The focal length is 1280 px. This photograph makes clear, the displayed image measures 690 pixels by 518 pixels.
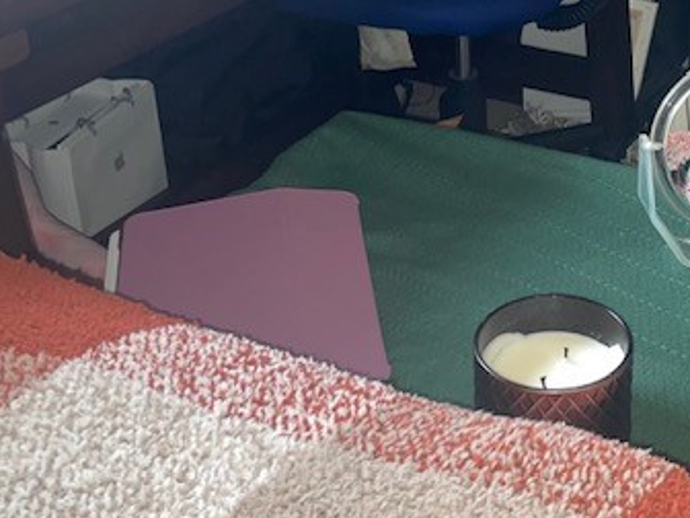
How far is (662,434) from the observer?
3.32 feet

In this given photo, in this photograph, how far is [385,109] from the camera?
8.21 feet

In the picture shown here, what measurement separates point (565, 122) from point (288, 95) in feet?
1.80

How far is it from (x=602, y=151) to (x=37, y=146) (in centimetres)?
87

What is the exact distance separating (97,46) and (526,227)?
18.4 inches

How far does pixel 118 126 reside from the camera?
1.93 m

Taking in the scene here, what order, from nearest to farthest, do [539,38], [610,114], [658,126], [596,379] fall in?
1. [596,379]
2. [658,126]
3. [610,114]
4. [539,38]

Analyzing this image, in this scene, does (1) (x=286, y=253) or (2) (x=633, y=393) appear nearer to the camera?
(2) (x=633, y=393)

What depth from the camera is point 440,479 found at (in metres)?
0.57

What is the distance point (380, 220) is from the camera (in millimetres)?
1374

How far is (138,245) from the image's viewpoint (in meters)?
1.33

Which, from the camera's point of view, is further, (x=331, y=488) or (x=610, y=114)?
(x=610, y=114)

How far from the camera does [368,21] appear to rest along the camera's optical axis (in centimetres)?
173

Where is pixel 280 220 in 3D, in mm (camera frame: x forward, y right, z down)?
(1369, -68, -41)

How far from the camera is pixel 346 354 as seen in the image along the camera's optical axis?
117 cm

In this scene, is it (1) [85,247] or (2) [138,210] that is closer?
(1) [85,247]

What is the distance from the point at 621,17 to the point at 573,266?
850 mm

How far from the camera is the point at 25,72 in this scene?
104cm

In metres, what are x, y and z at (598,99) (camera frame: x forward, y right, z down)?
(2.02, 0.40, -0.25)

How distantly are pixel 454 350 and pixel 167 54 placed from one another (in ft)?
3.45

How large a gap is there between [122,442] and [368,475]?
0.12 metres

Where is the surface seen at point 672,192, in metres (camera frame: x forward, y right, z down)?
(1.23, 0.32, -0.06)

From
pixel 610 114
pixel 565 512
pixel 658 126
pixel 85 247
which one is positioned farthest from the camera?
pixel 610 114
